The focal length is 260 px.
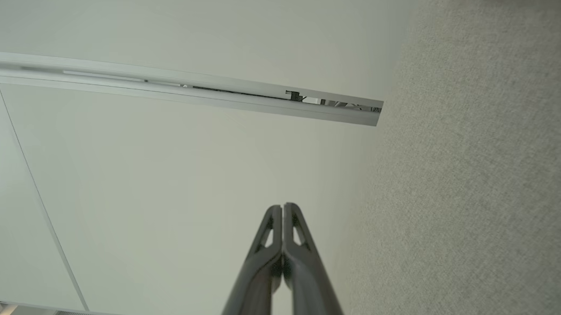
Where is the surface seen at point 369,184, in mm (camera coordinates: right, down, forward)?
(129, 39, 386)

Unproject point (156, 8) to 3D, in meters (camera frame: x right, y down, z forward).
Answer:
(-0.281, -0.337, 0.630)

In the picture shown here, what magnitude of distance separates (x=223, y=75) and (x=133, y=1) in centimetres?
24.6

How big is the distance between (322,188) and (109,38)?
66.7 centimetres

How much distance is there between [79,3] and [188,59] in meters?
0.27

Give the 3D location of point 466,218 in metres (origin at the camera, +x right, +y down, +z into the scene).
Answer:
(0.133, 0.043, 0.184)

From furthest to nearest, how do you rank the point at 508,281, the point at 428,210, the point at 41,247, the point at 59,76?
the point at 41,247 > the point at 59,76 > the point at 428,210 > the point at 508,281

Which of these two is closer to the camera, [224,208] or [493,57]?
[493,57]

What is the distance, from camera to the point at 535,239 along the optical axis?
0.14 m

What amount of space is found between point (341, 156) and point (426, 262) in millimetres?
542

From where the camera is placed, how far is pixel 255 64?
67.1 cm

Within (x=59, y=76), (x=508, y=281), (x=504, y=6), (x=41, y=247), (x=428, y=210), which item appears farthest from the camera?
(x=41, y=247)

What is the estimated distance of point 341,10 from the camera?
2.016 ft

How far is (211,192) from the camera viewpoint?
813 mm

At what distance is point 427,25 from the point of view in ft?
0.98

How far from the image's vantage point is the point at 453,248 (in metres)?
0.19

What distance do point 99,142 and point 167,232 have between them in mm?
348

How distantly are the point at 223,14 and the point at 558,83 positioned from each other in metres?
0.63

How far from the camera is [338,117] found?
71.1cm

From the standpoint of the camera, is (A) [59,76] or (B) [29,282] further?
(B) [29,282]

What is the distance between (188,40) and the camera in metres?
0.66

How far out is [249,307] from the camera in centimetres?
5.8

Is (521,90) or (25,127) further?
(25,127)
